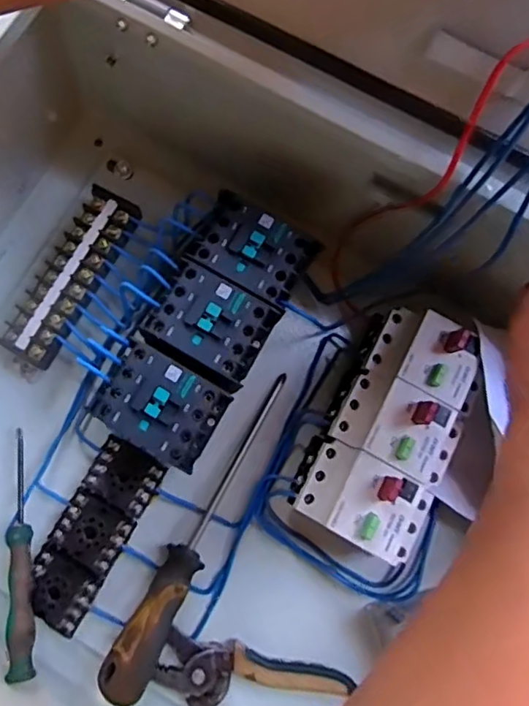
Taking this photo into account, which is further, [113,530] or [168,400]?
[113,530]

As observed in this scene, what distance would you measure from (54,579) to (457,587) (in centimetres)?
28.2

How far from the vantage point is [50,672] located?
41.7 cm

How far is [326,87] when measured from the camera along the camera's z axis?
0.31 meters

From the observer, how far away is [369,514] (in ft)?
1.27

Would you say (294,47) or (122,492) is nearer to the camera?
(294,47)

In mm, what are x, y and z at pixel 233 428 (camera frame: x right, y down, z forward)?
(-29, 57, 453)

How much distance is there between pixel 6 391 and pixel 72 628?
178 mm

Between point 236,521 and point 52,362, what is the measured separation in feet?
0.62

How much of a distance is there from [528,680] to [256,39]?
314mm

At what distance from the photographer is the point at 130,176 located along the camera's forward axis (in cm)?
46.5

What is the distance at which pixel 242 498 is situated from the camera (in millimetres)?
441

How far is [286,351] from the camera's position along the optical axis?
46.5 centimetres

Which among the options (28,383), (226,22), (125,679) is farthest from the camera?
(28,383)

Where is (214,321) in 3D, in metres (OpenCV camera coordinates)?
(-0.036, -0.023, 0.365)

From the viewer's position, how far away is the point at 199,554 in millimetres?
427

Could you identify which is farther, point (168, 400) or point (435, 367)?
point (435, 367)

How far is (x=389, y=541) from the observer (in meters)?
0.39

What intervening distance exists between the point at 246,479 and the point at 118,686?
0.16m

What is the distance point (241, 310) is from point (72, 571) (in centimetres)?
22.0

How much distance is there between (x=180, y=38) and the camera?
29.8 cm

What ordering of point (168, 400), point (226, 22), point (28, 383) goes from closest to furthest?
point (226, 22)
point (168, 400)
point (28, 383)

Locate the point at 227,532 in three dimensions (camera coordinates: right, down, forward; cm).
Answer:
(-3.3, 13.2, 44.2)
